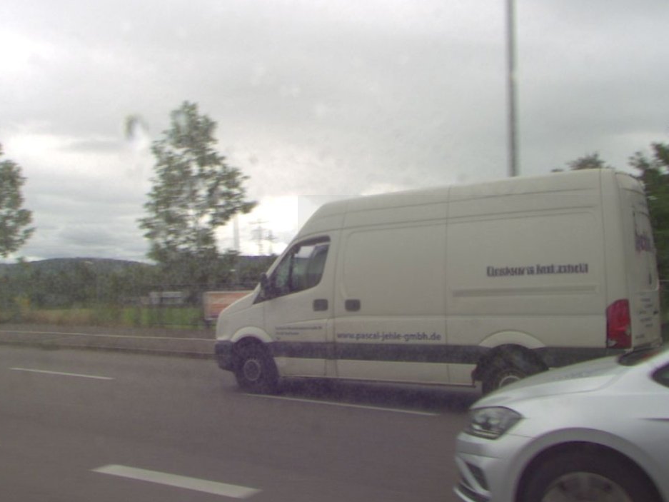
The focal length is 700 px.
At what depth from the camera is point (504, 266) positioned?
7943 mm

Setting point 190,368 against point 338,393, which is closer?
point 338,393

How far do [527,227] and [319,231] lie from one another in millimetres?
2693

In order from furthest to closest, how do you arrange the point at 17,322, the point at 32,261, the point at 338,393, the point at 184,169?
the point at 32,261 > the point at 17,322 > the point at 184,169 > the point at 338,393

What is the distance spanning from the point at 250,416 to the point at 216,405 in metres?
1.02

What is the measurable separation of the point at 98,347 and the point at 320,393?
8572 mm

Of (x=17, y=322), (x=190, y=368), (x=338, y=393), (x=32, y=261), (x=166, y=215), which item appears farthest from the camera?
(x=32, y=261)

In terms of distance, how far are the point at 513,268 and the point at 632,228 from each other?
1207mm

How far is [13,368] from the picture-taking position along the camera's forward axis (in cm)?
1266

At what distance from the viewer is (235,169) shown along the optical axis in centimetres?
2164

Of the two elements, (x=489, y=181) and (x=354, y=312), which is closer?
(x=489, y=181)

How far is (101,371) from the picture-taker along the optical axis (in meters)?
12.2

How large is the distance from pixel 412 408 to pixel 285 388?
1.73 metres

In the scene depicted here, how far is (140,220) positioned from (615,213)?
55.9ft

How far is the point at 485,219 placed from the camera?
8172mm

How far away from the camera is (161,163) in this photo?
69.3 feet

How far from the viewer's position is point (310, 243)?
9.38 m

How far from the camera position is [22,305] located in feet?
81.9

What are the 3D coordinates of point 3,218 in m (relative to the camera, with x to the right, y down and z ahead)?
(-13.51, -1.29, 27.48)

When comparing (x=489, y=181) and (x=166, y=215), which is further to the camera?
(x=166, y=215)

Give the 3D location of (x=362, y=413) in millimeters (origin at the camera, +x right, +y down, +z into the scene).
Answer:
(315, 1842, 8220)

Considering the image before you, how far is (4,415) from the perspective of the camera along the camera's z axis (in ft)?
25.9

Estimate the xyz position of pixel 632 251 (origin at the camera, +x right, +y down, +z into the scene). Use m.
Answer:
(2.92, 0.01, 7.33)
